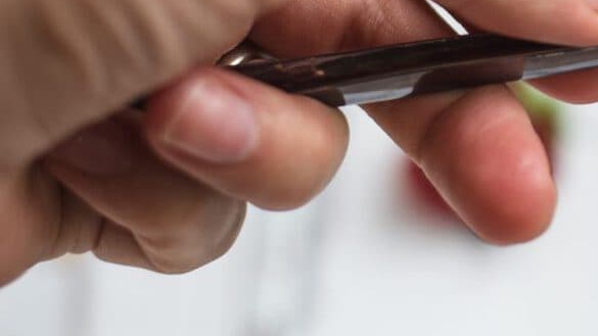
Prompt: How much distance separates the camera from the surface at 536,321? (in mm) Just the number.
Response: 528

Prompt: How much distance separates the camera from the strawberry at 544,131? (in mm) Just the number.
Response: 549

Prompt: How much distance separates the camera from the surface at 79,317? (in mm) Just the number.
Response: 534

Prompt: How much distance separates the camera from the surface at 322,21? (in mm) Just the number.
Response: 469

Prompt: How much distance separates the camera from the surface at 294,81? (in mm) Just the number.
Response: 424

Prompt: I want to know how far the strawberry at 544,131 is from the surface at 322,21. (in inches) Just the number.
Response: 3.7

